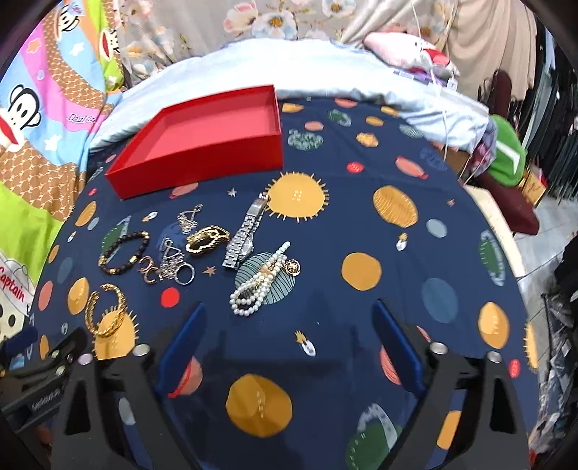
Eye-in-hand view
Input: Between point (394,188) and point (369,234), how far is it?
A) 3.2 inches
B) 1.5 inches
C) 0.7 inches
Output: A)
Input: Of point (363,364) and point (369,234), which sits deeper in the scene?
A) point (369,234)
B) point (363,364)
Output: A)
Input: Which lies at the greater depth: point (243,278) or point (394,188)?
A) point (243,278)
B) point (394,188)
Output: B)
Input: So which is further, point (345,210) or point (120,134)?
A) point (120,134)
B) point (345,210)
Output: A)
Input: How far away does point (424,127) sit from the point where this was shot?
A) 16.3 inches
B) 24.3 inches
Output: A)
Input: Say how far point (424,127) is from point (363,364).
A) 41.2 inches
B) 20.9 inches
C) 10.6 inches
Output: B)
